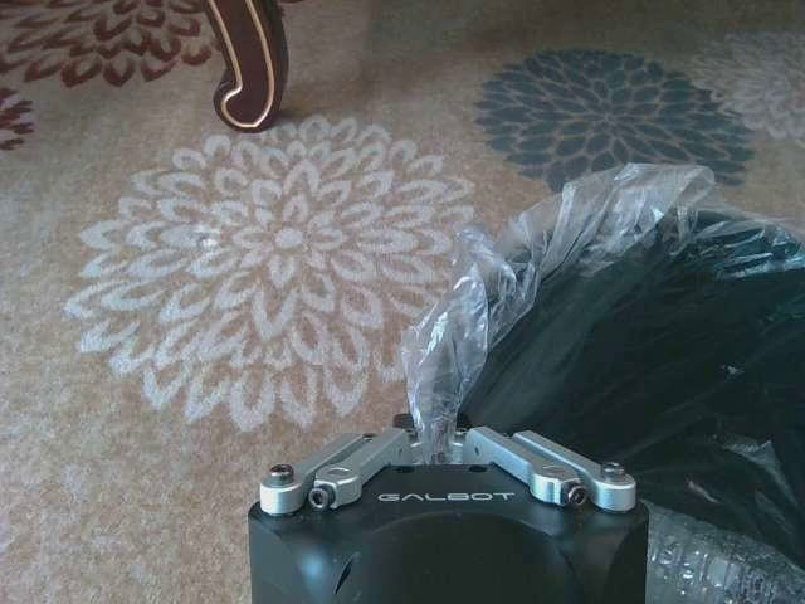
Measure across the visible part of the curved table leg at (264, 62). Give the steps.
Actual span: about 7.1 cm
Edges: (227, 66), (287, 61)
Apparent span = sqrt((287 - 227)^2 + (66 - 61)^2) = 60 px
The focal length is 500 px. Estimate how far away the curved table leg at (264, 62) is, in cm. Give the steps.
Distance = focal length * actual span / apparent span = 500 * 7.1 / 60 = 59.2 cm
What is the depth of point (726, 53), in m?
0.79
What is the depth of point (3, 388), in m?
0.44
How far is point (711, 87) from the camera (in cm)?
73.9
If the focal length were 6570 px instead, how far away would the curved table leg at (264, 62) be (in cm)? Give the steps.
Distance = focal length * actual span / apparent span = 6570 * 7.1 / 60 = 777.5 cm
